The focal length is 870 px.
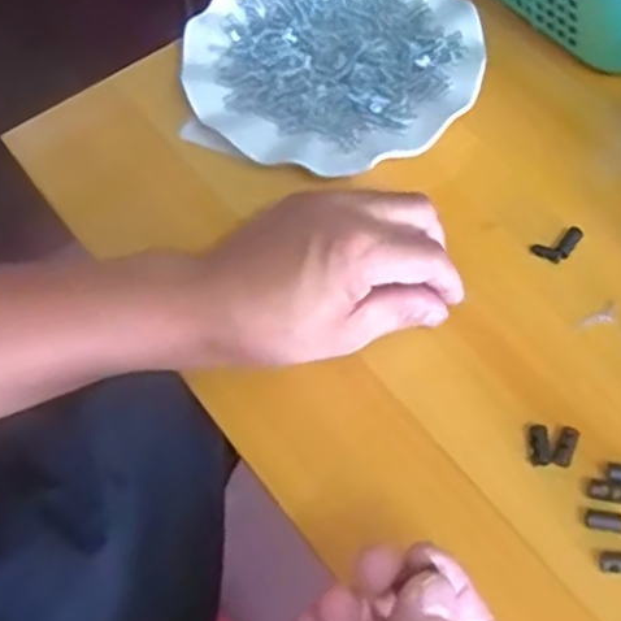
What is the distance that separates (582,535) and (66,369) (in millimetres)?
241

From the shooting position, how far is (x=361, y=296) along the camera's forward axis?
414mm

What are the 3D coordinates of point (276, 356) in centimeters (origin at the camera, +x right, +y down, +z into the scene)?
(-1.5, 2.0, 41.4)

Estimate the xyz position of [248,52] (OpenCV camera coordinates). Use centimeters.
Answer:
(-3.9, -16.4, 54.1)

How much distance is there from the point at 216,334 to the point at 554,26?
0.294 meters

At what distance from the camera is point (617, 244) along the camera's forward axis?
0.469m

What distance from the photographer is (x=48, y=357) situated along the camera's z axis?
39.4 cm

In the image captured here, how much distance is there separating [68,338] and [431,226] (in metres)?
0.177

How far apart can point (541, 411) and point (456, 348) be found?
52 millimetres

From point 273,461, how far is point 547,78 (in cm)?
29.1

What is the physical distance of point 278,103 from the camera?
1.713 ft

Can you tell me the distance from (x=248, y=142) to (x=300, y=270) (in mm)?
138

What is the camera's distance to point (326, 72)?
531 millimetres

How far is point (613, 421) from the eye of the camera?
423 mm

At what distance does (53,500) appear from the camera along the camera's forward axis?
0.500 m

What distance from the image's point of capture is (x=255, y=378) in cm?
44.7

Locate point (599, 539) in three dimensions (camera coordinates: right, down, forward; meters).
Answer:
(0.131, 0.103, 0.397)

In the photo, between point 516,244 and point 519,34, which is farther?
point 519,34

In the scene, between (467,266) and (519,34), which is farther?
(519,34)

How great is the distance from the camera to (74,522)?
1.657ft
